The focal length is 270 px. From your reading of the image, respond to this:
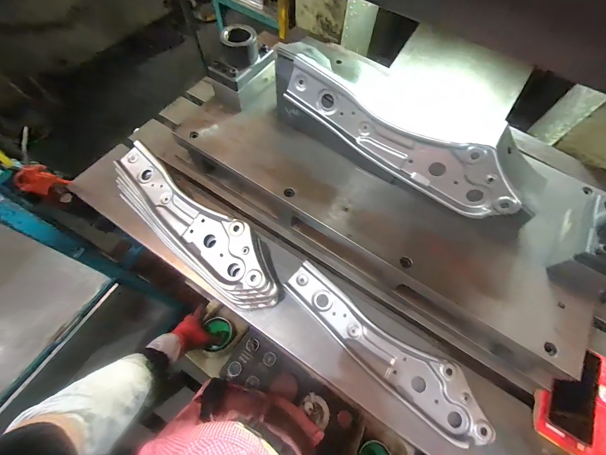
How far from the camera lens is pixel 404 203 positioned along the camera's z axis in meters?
0.512

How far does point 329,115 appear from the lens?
1.642 feet

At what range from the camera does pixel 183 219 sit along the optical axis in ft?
1.756

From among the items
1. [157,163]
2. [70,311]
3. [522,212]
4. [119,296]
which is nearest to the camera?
[522,212]

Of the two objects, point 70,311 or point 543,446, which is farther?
point 70,311

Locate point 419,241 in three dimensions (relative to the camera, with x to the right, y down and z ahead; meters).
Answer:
(0.216, 0.025, 0.508)

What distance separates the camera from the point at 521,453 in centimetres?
48.0

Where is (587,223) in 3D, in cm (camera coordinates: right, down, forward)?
(46.5, -0.6, 44.7)

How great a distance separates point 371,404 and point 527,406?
0.288 meters

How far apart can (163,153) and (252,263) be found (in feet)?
1.440

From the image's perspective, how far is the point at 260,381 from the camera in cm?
60.9

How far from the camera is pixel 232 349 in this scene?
0.630 meters

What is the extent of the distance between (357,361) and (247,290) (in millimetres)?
250

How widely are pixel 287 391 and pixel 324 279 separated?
0.806 feet

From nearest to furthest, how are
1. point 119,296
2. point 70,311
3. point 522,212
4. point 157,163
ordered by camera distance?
point 522,212
point 157,163
point 70,311
point 119,296

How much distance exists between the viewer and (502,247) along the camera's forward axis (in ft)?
1.592

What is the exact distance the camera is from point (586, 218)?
45.7 centimetres

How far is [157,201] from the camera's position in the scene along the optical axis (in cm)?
56.7

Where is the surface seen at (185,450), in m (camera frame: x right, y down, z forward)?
(-0.102, 0.195, 0.238)

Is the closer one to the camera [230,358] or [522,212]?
[522,212]

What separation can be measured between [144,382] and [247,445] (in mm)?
273

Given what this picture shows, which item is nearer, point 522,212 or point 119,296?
point 522,212

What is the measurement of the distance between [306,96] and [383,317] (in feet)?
1.464
